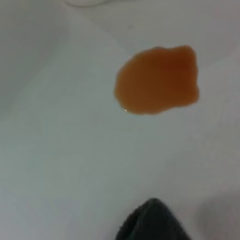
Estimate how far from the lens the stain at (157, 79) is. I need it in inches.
9.1in.
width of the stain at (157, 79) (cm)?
4.6cm.
